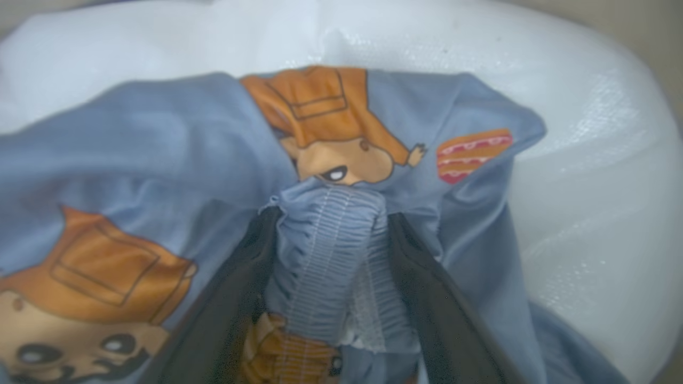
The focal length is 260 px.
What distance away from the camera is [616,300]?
0.183 m

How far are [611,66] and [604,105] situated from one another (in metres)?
0.028

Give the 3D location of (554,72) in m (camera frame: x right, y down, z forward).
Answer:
(0.152, -0.081, 0.178)

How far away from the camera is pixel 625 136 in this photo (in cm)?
17.8

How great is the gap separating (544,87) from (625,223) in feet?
0.384

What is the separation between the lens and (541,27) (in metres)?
0.169

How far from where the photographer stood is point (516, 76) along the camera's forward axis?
17.7 centimetres

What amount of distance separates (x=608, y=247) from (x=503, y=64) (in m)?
0.154

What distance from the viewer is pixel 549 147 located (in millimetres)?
186

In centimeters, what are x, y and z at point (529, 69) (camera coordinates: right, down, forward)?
(13.2, -8.1, 17.7)

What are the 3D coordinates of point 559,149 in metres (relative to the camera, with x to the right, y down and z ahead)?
(0.161, -0.027, 0.186)

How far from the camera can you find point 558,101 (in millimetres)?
181

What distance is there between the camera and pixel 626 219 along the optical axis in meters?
0.182

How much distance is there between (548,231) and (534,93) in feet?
0.326

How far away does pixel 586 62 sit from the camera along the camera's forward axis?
176mm

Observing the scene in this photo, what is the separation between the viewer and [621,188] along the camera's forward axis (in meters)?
0.182
